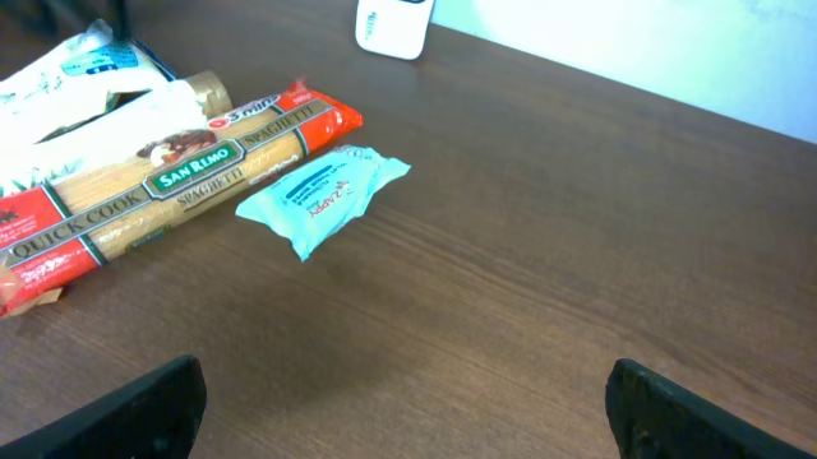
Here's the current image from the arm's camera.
<question>If I add a logo on one half, which half keeps it off the orange spaghetti pack, right or left?</question>
<answer>right</answer>
<question>Does dragging the orange spaghetti pack rightward take it away from the middle of the image?</question>
<answer>no</answer>
